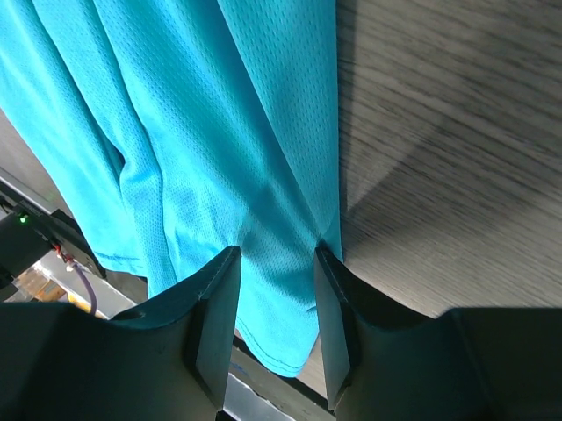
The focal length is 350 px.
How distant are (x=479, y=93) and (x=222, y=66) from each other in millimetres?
70

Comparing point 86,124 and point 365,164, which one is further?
point 86,124

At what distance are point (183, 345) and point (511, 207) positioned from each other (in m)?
0.087

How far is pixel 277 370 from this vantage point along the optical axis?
9.70 inches

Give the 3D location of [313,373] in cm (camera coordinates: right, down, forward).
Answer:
(2.5, 12.9, 27.0)

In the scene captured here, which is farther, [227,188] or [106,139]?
[106,139]

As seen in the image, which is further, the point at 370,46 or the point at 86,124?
the point at 86,124

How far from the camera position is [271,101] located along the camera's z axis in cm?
10.0

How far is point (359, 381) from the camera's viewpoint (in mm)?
67

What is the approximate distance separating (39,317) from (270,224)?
0.351 ft

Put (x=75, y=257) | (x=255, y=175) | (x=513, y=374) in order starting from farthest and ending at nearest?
1. (x=75, y=257)
2. (x=255, y=175)
3. (x=513, y=374)

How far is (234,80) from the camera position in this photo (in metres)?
0.106

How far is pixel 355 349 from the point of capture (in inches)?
2.67

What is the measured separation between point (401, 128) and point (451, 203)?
2.7 cm

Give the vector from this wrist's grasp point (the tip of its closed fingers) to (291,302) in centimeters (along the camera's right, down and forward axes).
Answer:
(0.7, 2.8, 2.1)

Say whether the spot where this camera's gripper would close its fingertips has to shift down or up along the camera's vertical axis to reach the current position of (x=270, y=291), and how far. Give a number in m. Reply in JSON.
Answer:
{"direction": "down", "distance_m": 0.023}

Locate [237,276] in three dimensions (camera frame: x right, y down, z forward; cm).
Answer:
(-1.8, 2.7, 13.9)

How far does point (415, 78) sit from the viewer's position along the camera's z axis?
0.081 m

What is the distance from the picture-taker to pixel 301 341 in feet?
0.671

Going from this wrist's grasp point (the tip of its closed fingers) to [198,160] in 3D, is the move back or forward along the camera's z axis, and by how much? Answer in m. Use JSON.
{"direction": "back", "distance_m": 0.021}

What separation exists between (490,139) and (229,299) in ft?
0.299

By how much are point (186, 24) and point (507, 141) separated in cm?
9.0

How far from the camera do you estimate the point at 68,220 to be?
1.192 feet

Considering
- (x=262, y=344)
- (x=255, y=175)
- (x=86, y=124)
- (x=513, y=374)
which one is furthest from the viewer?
(x=262, y=344)

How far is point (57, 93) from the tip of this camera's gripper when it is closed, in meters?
0.122

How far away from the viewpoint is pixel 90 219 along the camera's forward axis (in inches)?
9.66

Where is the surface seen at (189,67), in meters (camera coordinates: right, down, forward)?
(-0.030, -0.046, 0.109)
